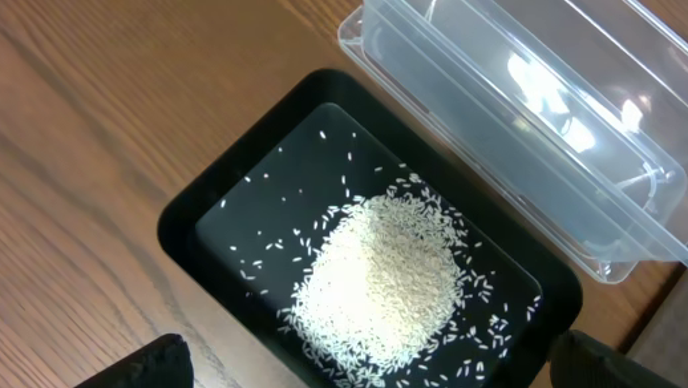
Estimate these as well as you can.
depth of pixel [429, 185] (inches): 14
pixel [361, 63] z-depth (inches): 15
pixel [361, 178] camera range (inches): 14
